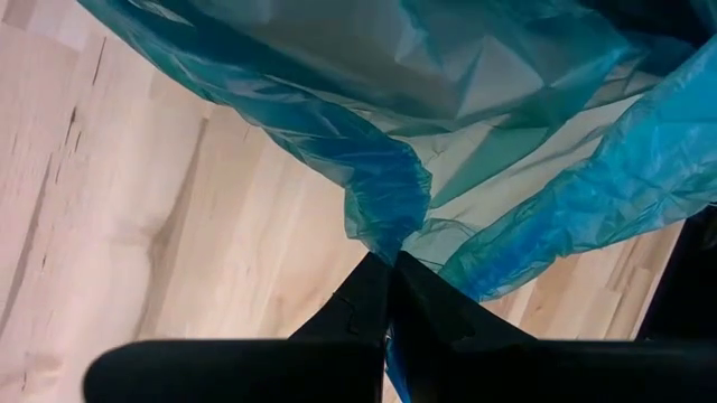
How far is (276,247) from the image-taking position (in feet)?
0.993

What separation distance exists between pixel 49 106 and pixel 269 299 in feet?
0.683

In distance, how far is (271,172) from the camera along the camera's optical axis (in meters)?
0.292

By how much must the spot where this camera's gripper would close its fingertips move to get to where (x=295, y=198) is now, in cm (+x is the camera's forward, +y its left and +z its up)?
(19.1, 6.5, 2.4)

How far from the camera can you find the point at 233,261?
294mm

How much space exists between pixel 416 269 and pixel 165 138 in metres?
0.245

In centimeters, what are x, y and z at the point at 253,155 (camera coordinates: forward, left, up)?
(28.5, 8.5, 3.9)

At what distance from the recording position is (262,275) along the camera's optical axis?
0.303 metres

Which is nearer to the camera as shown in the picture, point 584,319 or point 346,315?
point 346,315

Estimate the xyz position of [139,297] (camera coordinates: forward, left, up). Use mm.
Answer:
(278, 172, -71)

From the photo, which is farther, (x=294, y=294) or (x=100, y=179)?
(x=294, y=294)

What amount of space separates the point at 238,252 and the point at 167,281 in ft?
0.188

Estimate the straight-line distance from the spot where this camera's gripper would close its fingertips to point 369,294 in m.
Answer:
0.036

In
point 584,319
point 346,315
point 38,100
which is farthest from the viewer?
point 584,319

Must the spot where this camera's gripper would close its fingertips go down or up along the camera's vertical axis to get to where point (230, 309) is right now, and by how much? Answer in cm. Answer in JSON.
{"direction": "down", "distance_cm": 6.8}

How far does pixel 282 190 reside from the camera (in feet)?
0.972

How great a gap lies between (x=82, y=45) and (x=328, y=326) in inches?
11.27

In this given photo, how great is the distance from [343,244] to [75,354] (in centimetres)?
22.1

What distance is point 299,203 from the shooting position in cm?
30.2

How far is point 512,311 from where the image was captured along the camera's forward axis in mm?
387

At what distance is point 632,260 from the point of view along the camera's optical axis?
428 millimetres

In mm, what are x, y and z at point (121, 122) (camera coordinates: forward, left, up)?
(256, 171, 59)

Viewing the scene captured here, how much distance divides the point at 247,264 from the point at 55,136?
0.523 ft

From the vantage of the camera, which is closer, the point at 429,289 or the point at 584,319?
the point at 429,289

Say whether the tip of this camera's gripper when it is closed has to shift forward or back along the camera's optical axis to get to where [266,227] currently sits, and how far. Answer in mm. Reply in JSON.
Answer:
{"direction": "forward", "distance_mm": 188}

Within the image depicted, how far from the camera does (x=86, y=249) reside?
0.860ft

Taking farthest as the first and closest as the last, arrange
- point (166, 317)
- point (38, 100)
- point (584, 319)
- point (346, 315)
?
1. point (584, 319)
2. point (166, 317)
3. point (38, 100)
4. point (346, 315)
